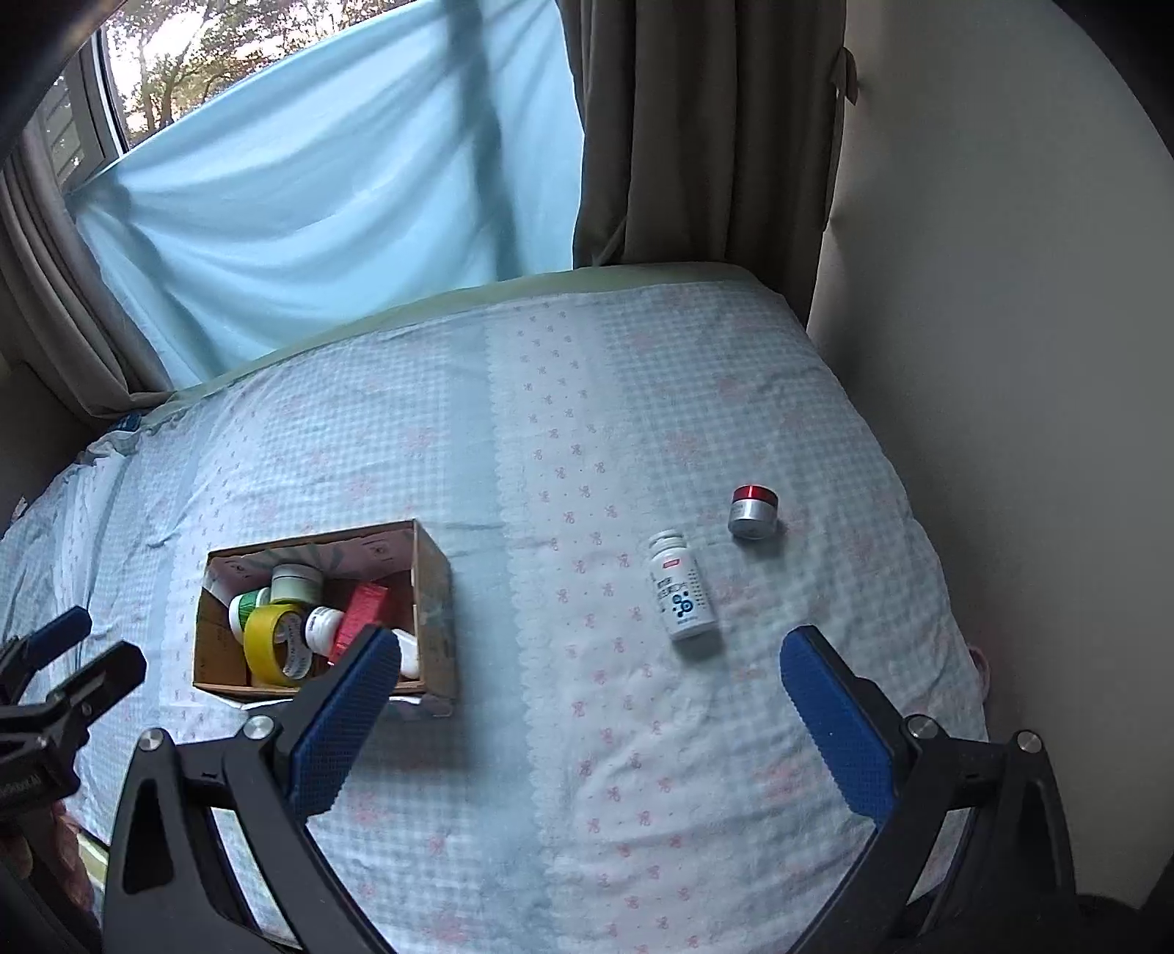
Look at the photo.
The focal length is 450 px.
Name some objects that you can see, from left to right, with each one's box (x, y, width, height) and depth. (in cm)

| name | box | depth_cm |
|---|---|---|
| light blue sheet | [0, 266, 984, 688] | 51.0 |
| cardboard box | [192, 520, 264, 198] | 44.4 |
| yellow tape roll | [244, 603, 69, 84] | 37.0 |
| red box | [329, 582, 64, 81] | 41.7 |
| white pill bottle | [648, 530, 69, 110] | 39.3 |
| silver jar with red lid | [728, 484, 51, 56] | 43.3 |

